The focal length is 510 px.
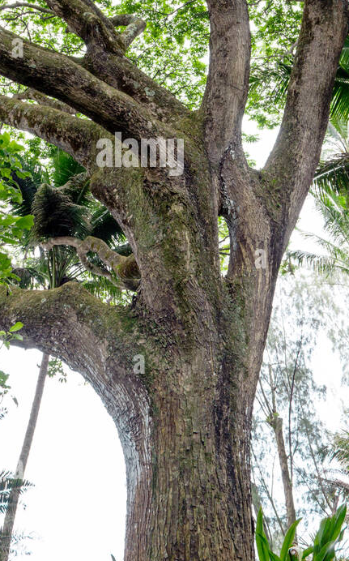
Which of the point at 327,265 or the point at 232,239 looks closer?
the point at 232,239

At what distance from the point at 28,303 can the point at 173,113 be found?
5.57 feet

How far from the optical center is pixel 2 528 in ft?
30.2

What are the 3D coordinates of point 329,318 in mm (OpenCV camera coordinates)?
(5775, 1227, 20093)

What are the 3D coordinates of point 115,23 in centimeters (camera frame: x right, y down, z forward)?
(-71, -313, 568)

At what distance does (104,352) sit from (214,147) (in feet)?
5.10

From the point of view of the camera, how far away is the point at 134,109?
3.21 m

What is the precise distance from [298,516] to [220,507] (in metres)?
16.5

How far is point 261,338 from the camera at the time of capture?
3.25 m

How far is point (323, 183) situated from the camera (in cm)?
751

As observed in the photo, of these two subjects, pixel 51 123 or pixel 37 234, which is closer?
pixel 51 123

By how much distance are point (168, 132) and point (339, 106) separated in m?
3.67

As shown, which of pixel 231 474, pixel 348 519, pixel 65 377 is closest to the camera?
pixel 231 474

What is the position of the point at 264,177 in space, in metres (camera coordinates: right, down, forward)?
(0.64, -0.75, 3.60)

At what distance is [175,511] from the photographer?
251 cm

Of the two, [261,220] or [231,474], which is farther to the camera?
[261,220]

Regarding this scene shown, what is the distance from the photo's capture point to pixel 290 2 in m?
6.65

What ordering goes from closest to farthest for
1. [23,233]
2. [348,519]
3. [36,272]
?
[23,233] < [36,272] < [348,519]

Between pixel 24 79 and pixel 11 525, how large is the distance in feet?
25.2

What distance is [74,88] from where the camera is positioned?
3089 mm

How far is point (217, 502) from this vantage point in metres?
2.56

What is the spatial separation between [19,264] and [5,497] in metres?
3.76

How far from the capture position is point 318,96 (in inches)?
143
